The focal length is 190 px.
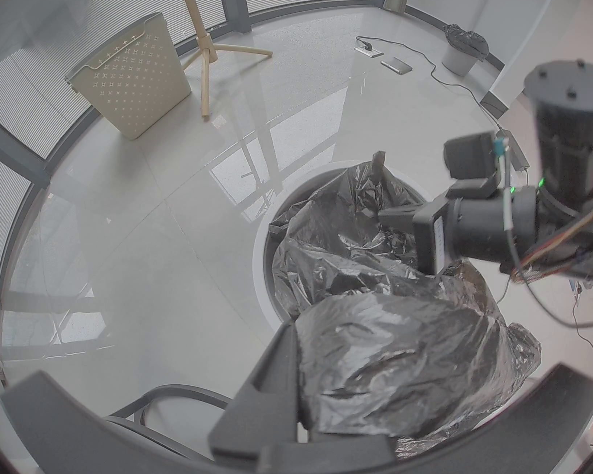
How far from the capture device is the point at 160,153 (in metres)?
0.512

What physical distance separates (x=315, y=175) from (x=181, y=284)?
41.6cm

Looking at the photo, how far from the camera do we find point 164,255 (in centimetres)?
43.6

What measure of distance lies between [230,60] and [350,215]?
3.207 ft

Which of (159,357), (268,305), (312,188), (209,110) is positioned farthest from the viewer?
(209,110)

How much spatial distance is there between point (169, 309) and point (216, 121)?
583mm

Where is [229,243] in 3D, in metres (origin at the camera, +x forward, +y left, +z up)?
(0.440, 0.161, -0.017)

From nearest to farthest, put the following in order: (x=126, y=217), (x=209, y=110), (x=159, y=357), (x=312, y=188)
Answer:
1. (x=312, y=188)
2. (x=159, y=357)
3. (x=126, y=217)
4. (x=209, y=110)

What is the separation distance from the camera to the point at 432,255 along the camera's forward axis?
113mm

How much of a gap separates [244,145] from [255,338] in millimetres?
507

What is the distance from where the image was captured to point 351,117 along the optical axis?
52.2 centimetres

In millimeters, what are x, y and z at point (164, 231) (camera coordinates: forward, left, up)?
(450, 358, 8)

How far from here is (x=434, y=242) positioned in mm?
110

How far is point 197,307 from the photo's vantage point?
407 mm

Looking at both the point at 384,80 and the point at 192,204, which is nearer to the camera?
the point at 192,204

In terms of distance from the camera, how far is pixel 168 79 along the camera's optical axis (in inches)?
17.97

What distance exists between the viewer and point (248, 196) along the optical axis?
466 mm

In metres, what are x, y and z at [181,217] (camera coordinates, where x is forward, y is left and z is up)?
(0.458, 0.308, 0.049)

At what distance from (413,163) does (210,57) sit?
0.811 metres

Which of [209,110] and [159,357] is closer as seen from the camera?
[159,357]

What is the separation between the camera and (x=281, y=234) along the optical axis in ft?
0.629

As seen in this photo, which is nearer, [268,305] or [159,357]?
[268,305]

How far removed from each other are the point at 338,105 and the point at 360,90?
0.139m
